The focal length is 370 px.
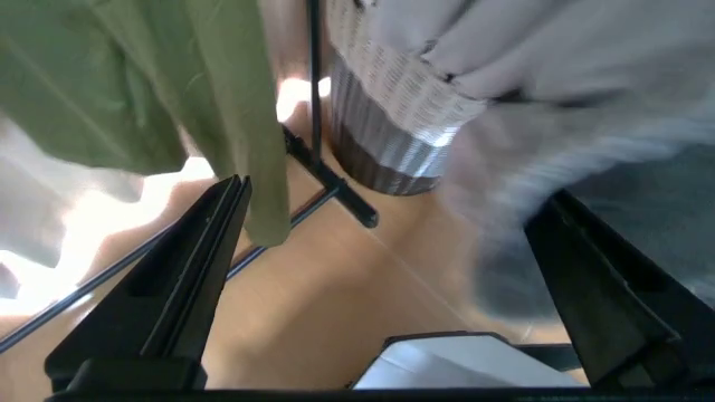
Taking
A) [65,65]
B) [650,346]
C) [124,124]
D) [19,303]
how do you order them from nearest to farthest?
[650,346] → [65,65] → [124,124] → [19,303]

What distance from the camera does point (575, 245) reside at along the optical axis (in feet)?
0.391

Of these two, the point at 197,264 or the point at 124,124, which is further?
the point at 124,124

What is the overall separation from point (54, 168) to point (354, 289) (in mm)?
561

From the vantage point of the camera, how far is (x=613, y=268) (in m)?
0.104

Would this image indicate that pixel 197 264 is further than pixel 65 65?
No

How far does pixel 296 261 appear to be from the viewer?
2.459 ft

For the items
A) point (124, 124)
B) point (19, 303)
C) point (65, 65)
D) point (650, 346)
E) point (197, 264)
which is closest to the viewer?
point (650, 346)

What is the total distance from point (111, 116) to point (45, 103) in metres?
0.049

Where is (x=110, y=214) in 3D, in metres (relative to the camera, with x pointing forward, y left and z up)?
(0.736, 0.484, -0.032)

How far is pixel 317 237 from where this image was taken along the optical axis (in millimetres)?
778

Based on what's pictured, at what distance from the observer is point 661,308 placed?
0.306 ft

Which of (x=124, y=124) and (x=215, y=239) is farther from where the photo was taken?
(x=124, y=124)

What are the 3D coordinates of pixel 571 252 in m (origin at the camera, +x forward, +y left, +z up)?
(0.122, -0.074, -0.018)

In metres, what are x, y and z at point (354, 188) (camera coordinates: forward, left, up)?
(0.818, -0.007, 0.025)

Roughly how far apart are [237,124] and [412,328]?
22.93 inches

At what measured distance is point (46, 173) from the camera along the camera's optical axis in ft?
1.967

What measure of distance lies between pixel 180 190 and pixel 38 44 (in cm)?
56.4

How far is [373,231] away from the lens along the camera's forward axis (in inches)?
31.44

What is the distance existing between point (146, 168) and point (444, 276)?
593 millimetres

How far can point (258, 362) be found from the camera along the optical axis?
658 millimetres

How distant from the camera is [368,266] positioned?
76.3 cm

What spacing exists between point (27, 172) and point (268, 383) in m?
0.523
